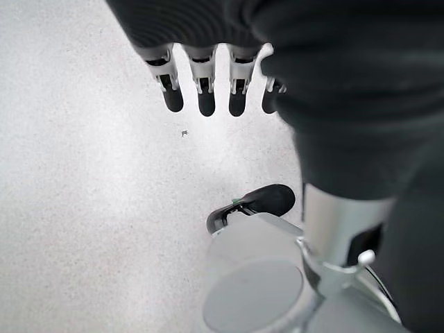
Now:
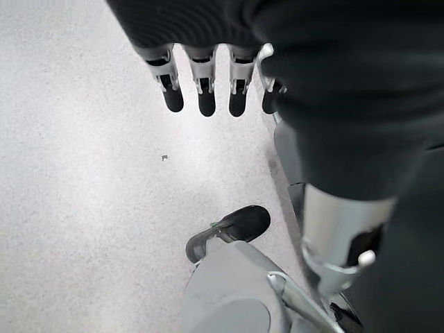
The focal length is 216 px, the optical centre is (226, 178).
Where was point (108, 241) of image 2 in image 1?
[133, 214]
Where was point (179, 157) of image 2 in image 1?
[198, 133]
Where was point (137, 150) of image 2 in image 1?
[157, 126]
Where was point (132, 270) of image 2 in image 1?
[156, 242]
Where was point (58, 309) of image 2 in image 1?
[89, 276]
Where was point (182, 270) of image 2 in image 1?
[204, 242]
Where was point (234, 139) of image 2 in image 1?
[256, 112]
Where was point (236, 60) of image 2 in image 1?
on the gripper
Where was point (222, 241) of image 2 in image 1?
[243, 214]
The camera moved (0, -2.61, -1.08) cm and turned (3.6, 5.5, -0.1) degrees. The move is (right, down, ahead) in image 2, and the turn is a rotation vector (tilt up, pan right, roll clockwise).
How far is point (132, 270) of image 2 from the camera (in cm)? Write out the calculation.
Same point in image 1: (156, 242)
Lens distortion: small
Without the rotation = (156, 242) rotated by (-3.6, -5.5, 0.1) degrees = (130, 260)
Parallax in y = 260 - 270 = -10 px
Pixels from centre = 260 - 178 = 82 px
Depth = (focal length * move down - pixels from centre * move ahead) / parallax = (216 * (-2.61) - 82 * (-1.08)) / (-10) = (-563.76 - (-88.56)) / (-10) = -475.2 / (-10) = 47.5 cm
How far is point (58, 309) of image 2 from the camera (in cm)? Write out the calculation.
Same point in image 1: (89, 276)
Lens distortion: small
Without the rotation = (89, 276) rotated by (-3.6, -5.5, 0.1) degrees = (52, 300)
Parallax in y = 300 - 309 = -9 px, too small to triangulate
Estimated depth: about 43.9 cm
